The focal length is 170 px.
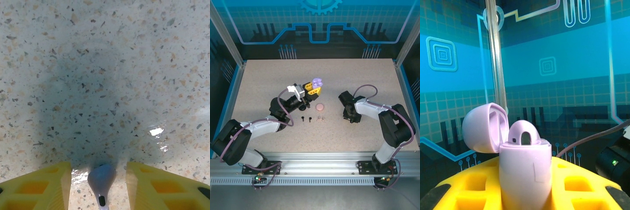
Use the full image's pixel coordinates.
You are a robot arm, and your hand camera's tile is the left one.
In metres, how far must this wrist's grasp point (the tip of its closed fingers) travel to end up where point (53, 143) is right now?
0.029

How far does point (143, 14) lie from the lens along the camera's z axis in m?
0.085

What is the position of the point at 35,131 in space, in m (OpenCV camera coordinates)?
(-0.038, 0.014, 0.090)

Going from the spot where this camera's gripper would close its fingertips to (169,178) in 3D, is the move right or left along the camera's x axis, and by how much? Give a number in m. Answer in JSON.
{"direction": "right", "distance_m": 0.030}

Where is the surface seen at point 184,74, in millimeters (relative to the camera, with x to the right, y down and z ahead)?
(42, -16, 93)

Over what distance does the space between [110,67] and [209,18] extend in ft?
0.183

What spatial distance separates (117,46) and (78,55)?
2.0cm

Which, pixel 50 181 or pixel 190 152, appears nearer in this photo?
pixel 50 181

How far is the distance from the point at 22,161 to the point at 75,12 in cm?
8.4

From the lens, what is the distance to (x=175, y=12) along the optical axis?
0.086m

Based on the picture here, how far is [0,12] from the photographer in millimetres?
78

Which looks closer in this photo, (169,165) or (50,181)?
(50,181)

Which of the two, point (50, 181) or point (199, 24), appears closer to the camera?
point (50, 181)

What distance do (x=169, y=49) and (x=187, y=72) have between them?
1.6 centimetres

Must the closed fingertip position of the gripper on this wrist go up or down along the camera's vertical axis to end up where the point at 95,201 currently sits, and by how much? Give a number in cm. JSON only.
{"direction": "down", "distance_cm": 2.3}

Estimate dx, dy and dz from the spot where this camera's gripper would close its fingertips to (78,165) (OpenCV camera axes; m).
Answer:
(-0.012, -0.001, 0.004)

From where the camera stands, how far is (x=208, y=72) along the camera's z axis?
0.094 meters

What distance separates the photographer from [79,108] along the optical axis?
0.091 meters

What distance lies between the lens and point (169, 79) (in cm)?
9.3

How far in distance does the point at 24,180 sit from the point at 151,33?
3.53 inches

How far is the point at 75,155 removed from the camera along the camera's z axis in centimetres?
9.6

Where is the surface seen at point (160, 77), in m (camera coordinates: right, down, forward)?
(0.029, -0.014, 0.092)

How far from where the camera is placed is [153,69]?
0.298ft

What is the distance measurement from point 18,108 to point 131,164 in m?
0.065

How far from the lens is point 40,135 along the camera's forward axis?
91mm
